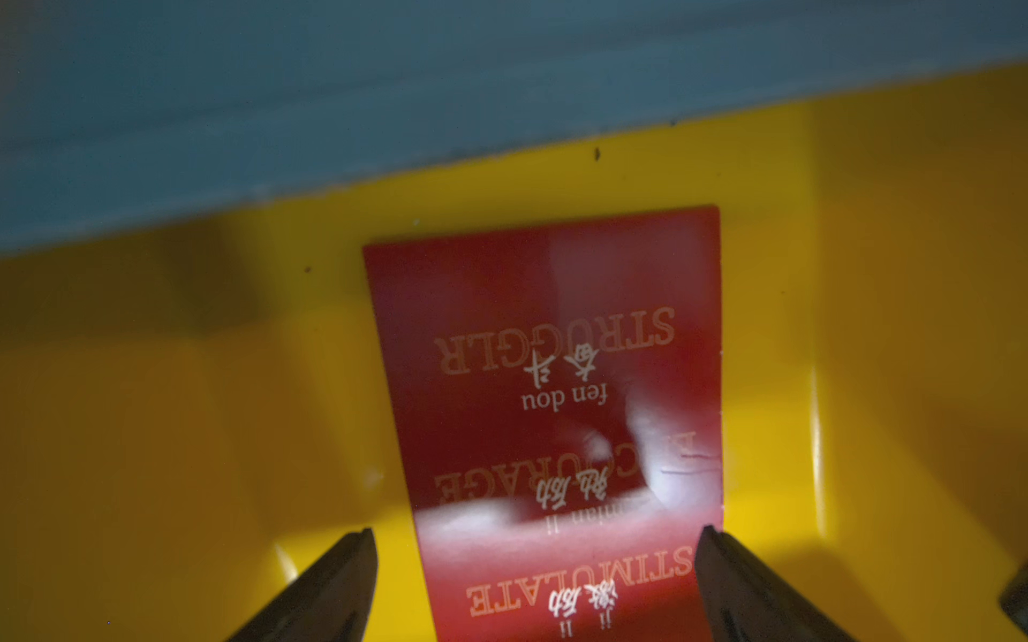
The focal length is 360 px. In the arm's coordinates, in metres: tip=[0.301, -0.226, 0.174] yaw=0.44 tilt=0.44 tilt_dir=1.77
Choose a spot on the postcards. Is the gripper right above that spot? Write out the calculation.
Postcards: pixel (545, 346)
Where the gripper would land: (519, 512)
Offset right in the picture: about 0.007 m
Offset up in the picture: about 0.048 m
Picture right, in the arm's axes = (cos(yaw), sin(yaw)) = (cos(0.44), sin(0.44)) = (0.905, 0.426)
Picture up, in the arm's axes = (-sin(yaw), cos(yaw)) = (-0.426, 0.905)
Move = offset right * picture right + offset up * picture up = 0.007 * (0.905, 0.426) + 0.048 * (-0.426, 0.905) = (-0.014, 0.046) m
Target = tip + move = (0.301, -0.226) + (-0.014, 0.046) = (0.287, -0.180) m
Distance to move = sqrt((-0.014)^2 + 0.046^2) = 0.048 m
Lined up (within 0.02 m)? 0.048 >= 0.02, so no
